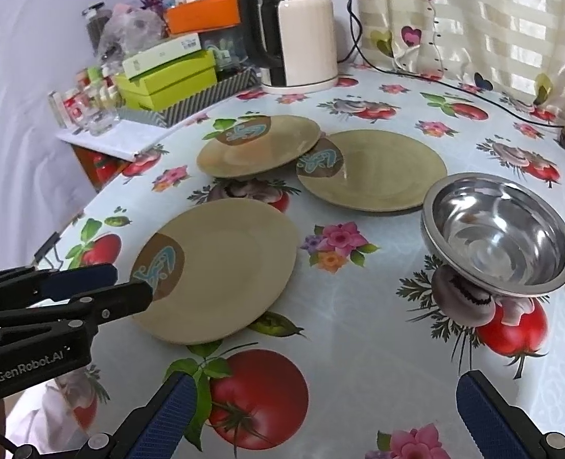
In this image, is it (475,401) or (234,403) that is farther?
(234,403)

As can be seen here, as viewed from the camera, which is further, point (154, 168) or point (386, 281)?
point (154, 168)

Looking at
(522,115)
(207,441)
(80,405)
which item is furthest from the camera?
(522,115)

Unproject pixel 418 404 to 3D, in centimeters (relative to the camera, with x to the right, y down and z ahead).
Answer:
(7.9, 10.2, 15.1)

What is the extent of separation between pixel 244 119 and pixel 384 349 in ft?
1.332

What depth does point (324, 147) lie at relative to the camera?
1.105 feet

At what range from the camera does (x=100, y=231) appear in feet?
1.131

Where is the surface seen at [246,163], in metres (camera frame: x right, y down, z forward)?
(-0.042, -0.076, 0.356)

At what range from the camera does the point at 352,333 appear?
0.638ft

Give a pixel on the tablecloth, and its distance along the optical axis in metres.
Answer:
[351, 344], 0.189 metres

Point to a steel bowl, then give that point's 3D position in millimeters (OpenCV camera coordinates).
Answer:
(497,237), at (185, 0, 227)

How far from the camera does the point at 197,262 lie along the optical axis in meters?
0.264

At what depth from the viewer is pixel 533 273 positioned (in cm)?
18.8

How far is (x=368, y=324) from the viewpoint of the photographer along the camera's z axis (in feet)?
0.646

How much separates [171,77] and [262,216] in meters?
0.418

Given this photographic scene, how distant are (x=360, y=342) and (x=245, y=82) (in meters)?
0.577

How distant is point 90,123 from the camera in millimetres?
635

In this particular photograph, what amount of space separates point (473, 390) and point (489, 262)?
6.95 inches

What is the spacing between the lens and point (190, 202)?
0.336m
